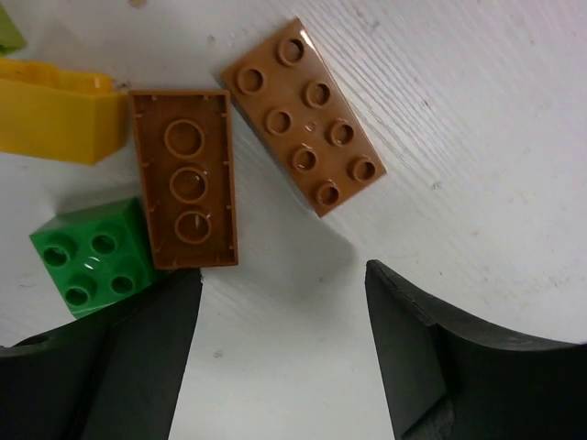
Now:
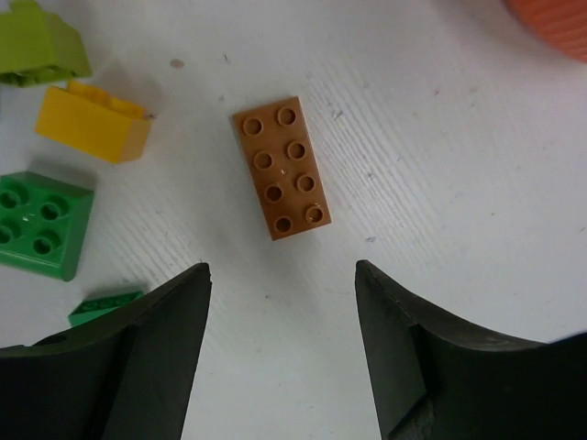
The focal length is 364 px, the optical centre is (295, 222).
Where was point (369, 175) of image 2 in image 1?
[425, 103]
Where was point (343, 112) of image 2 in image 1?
[379, 21]
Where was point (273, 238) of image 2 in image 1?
[320, 215]
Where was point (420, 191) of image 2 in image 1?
[494, 109]
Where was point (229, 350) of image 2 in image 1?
[288, 345]
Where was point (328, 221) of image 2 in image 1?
[383, 172]
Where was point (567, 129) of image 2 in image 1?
out of view
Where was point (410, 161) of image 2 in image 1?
[478, 72]
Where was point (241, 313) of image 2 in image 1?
[294, 303]
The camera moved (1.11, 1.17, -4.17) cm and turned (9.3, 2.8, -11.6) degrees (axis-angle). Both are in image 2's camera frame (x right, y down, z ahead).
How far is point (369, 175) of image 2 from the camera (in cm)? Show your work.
Match in image 1: (425, 103)
Lens distortion: small
Without the rotation = (425, 103) rotated by (-9.3, -2.8, 11.6) degrees = (416, 192)
Parallax in x = 416 - 369 = 47 px
Pixels from centre = 416 - 295 = 121 px
Depth = (focal length * move right - pixels from centre * move ahead) / parallax = (364 * 1.11 - 121 * (-4.17)) / 47 = (404.04 - (-504.57)) / 47 = 908.61 / 47 = 19.3 cm
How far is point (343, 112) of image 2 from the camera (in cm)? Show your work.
Match in image 1: (379, 21)
Lens distortion: small
Without the rotation = (379, 21) rotated by (-9.3, -2.8, 11.6) degrees = (385, 111)
Parallax in x = 385 - 343 = 42 px
Pixels from centre = 385 - 295 = 90 px
Depth = (focal length * move right - pixels from centre * move ahead) / parallax = (364 * 1.11 - 90 * (-4.17)) / 42 = (404.04 - (-375.3)) / 42 = 779.34 / 42 = 18.6 cm
